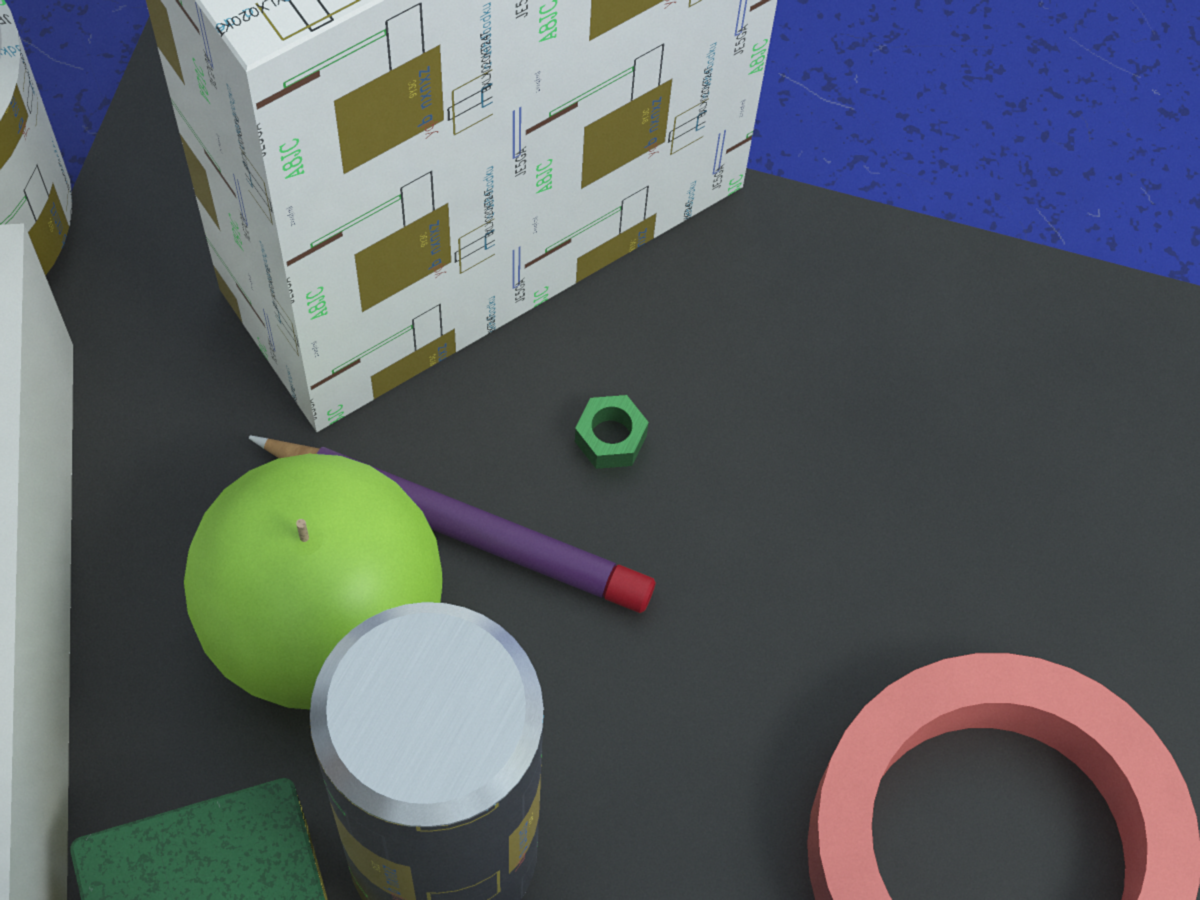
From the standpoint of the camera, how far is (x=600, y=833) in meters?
0.621

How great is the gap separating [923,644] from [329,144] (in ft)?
0.776

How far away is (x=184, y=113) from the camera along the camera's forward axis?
583 millimetres

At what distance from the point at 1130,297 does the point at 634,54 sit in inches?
7.88

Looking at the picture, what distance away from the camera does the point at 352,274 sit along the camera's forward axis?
23.60 inches

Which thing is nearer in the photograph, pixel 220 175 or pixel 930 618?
pixel 220 175

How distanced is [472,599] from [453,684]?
15.1cm

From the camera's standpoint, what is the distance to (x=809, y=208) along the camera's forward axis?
2.323 feet

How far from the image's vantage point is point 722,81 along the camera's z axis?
2.094 ft

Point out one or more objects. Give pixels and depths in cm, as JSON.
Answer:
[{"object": "nut", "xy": [616, 413], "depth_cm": 66.9}]

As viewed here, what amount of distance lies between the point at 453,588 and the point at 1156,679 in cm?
20.9

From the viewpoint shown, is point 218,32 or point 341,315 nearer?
point 218,32

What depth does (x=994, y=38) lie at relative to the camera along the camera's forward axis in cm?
73.9

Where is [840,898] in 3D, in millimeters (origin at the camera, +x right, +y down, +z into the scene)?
(65, 121, 592)

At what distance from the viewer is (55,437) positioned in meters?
0.637

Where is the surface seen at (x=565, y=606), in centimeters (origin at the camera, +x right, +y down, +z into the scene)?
(-1.0, 4.6, 64.9)

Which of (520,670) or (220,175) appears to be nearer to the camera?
(520,670)

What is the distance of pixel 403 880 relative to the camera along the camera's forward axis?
0.540 metres
